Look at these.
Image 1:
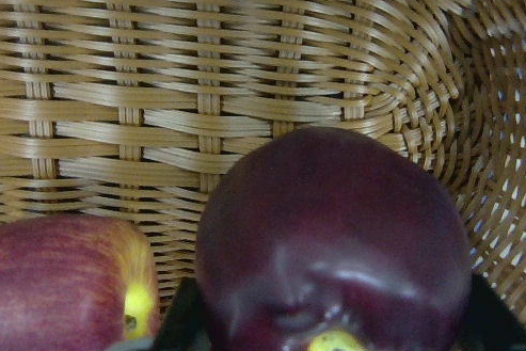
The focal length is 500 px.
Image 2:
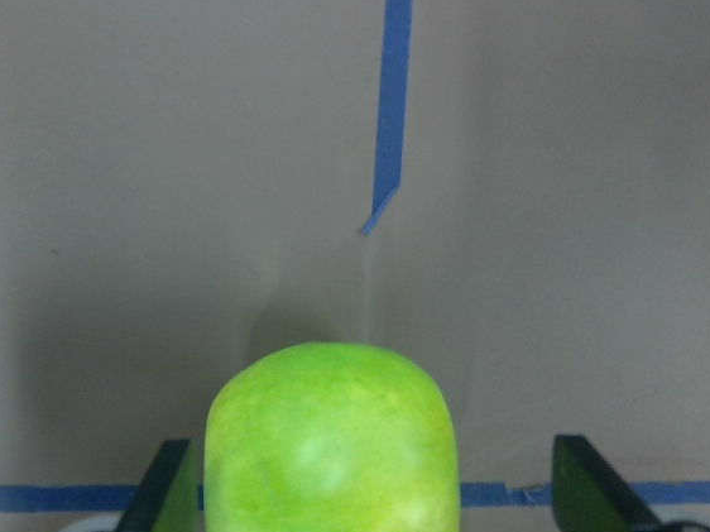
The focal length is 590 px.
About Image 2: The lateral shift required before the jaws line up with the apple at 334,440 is 0.4 in to the left.
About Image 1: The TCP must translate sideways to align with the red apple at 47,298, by 3.5 in to the left.
